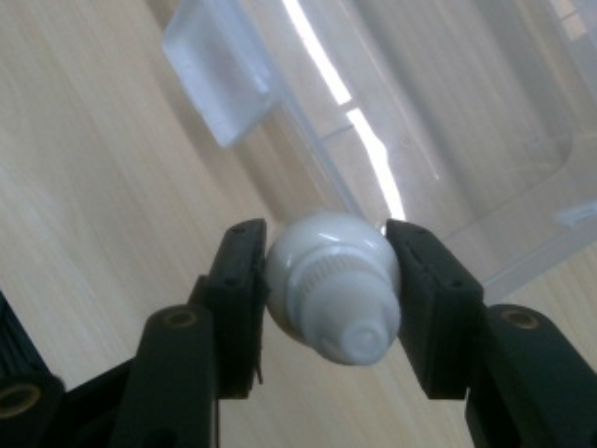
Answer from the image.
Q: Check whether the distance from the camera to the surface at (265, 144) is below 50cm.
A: Yes.
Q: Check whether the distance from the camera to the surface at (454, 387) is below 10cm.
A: Yes.
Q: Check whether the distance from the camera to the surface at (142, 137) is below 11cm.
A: No.
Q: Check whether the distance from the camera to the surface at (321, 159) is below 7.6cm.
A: No.
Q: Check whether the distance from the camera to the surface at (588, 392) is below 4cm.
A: No.
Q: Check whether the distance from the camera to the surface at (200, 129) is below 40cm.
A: Yes.
